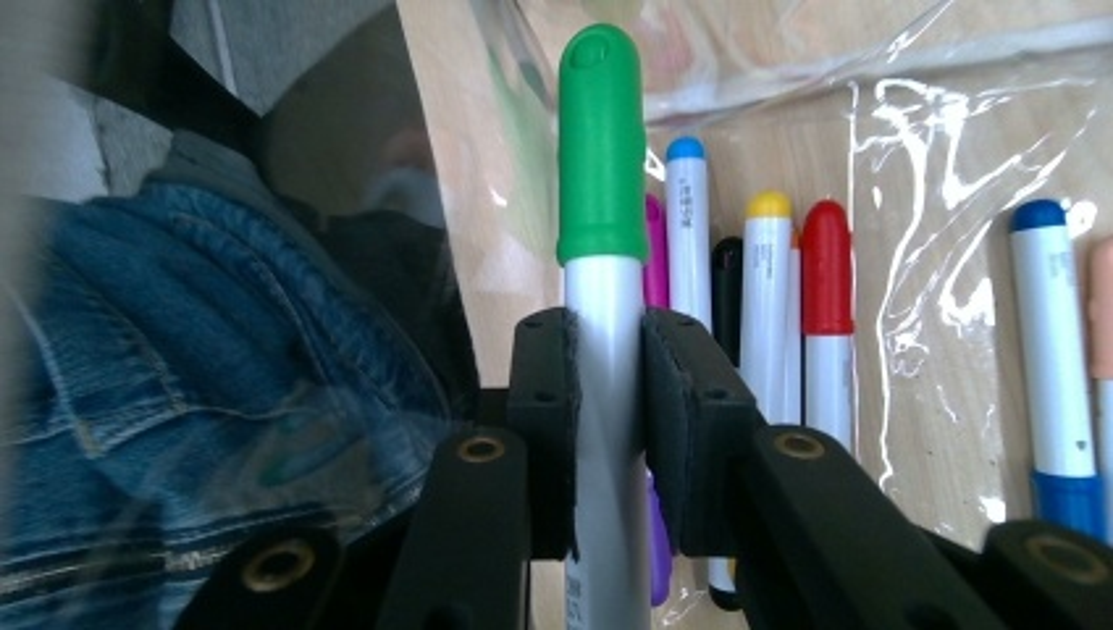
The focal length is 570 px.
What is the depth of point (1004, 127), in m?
0.196
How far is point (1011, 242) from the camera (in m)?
0.193
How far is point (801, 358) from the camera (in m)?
0.200
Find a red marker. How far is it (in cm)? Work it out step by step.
Position in the image: (825, 237)
Edge pixels: (801, 325), (851, 325)
Size in pixels = 851 - 801 = 50 px
True size ≈ 1.6 cm
Depth = focal length · true size / size in pixels = 570 · 1.6 / 50 = 18.2 cm
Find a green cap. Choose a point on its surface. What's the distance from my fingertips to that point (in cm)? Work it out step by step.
Where the fingertips would meet: pixel (600, 348), depth ≈ 11.2 cm
Green cap: pixel (599, 69), depth ≈ 12.0 cm
Forward = object depth - fingertip depth = 12.0 - 11.2 = 0.8 cm
Right of the fingertips ≈ 0.1 cm
Down from the fingertips ≈ -5.8 cm
Distance = √(forward² + right² + down²) = √(0.8² + 0.1² + (-5.8)²) = 5.9 cm
